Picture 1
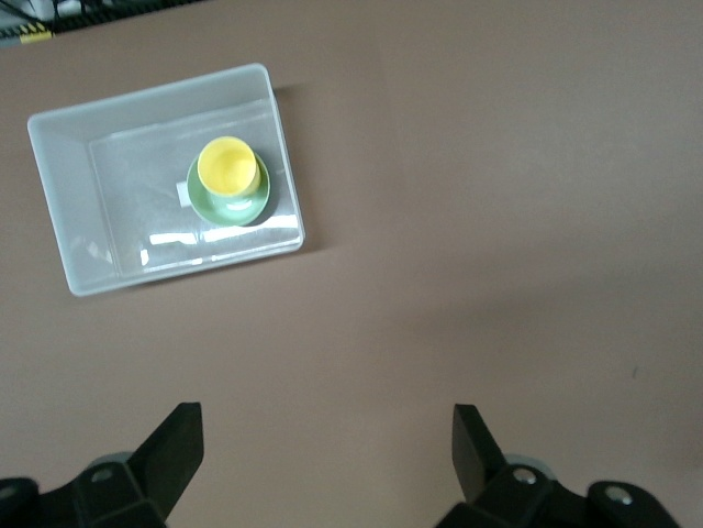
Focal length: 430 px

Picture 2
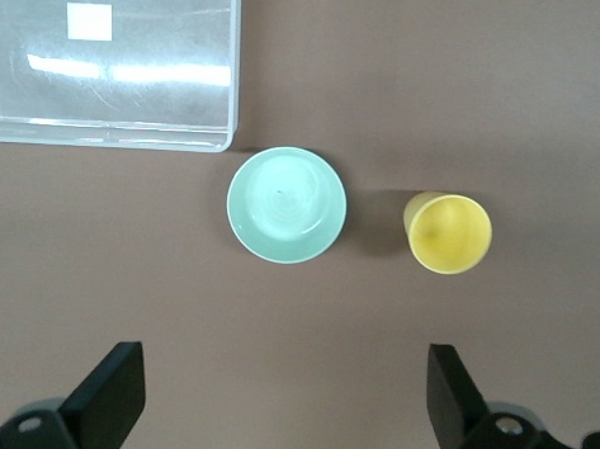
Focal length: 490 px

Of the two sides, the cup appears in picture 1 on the left.
